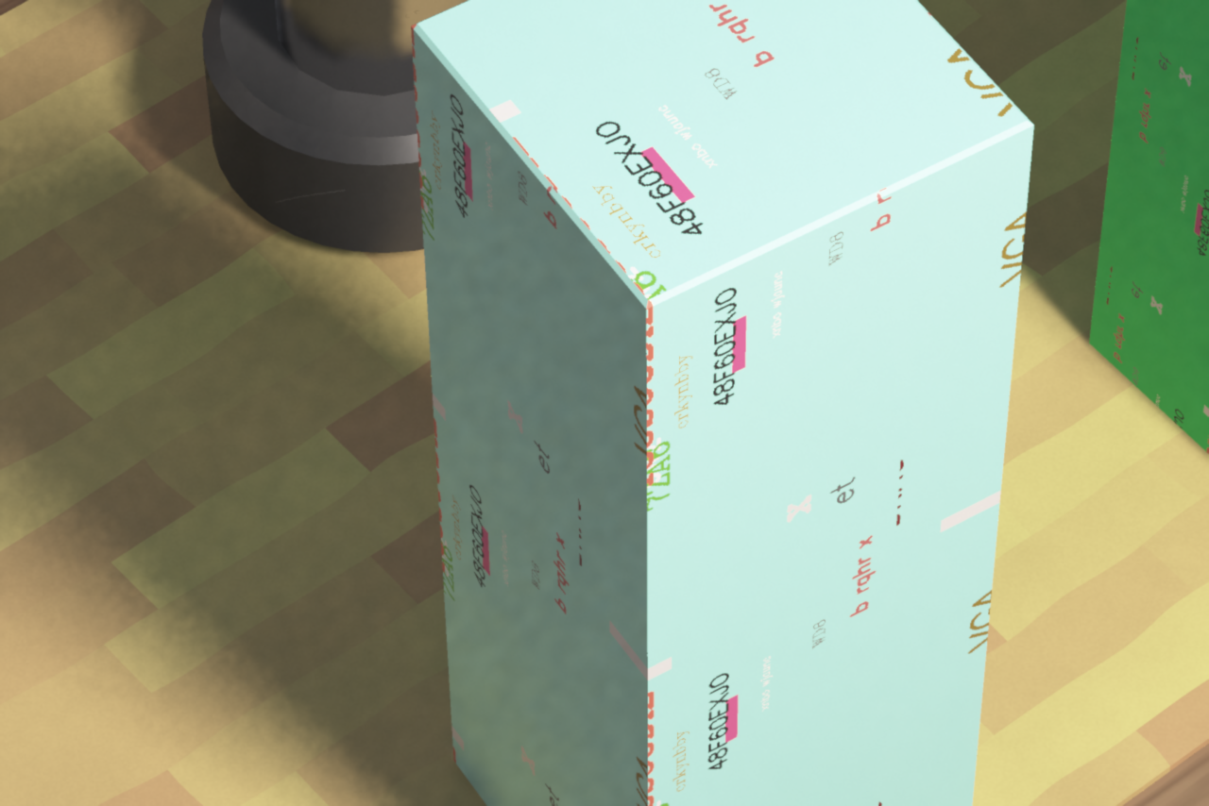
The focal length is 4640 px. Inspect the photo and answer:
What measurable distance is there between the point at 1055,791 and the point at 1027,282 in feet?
0.424

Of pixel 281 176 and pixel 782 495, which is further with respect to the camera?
pixel 281 176

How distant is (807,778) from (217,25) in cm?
23.9

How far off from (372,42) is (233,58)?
3.5 centimetres

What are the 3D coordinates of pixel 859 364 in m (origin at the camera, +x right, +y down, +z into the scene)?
(0.041, -0.006, 0.740)

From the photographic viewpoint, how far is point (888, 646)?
806mm

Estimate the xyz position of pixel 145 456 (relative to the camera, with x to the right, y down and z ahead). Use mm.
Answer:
(-93, 11, 940)

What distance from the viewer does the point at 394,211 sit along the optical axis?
37.80 inches

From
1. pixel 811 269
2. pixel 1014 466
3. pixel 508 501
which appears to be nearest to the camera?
pixel 811 269

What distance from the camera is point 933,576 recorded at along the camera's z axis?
2.617 feet

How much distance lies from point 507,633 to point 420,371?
0.453 feet

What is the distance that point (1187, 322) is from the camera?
918mm

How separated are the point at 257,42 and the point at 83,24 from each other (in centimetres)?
6.8

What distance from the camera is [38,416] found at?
37.29 inches

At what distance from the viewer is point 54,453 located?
941mm

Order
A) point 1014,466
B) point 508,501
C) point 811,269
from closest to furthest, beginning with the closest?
point 811,269, point 508,501, point 1014,466

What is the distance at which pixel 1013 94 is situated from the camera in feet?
3.289

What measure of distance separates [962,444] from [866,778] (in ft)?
0.282

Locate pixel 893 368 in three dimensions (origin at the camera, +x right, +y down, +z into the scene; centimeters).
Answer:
(4.7, -0.6, 74.6)

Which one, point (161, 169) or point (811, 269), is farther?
point (161, 169)

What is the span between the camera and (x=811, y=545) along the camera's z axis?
769 millimetres

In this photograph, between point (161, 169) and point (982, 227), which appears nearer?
point (982, 227)

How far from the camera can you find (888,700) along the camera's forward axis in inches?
32.22
